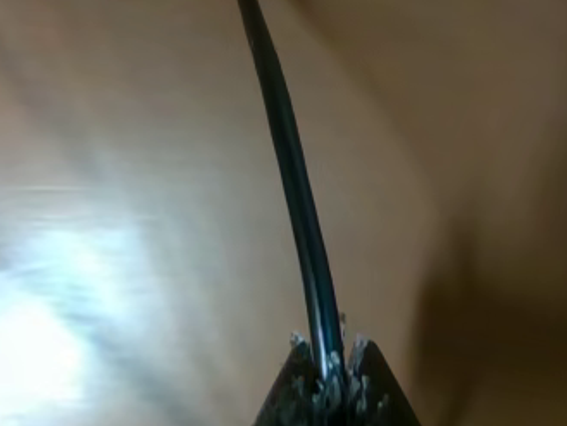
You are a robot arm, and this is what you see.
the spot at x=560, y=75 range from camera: 5.9 in
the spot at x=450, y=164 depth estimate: 6.0 in
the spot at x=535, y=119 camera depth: 6.0 in
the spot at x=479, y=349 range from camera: 6.0 in
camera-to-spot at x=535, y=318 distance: 5.9 in
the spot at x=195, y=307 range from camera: 6.2 in
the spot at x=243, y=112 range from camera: 6.2 in
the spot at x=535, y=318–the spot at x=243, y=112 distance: 3.9 in
